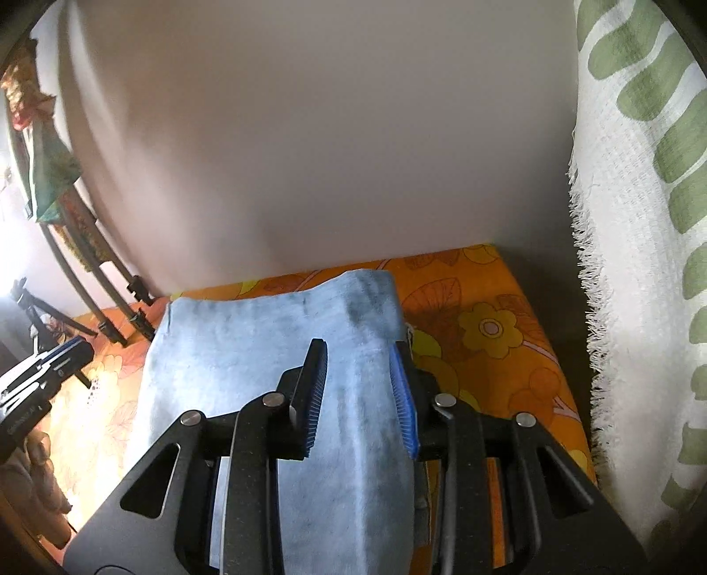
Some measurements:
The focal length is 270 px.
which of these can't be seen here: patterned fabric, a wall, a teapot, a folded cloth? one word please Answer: teapot
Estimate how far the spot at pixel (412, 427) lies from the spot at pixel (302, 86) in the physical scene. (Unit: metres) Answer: 0.24
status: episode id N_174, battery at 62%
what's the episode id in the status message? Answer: the episode id is N_174.
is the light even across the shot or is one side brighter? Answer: it's uneven, with a bright glare on the left side and darker shadows on the right.
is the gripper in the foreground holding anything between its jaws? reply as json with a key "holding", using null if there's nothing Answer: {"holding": null}
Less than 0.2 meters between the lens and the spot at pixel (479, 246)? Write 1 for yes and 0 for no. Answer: 0
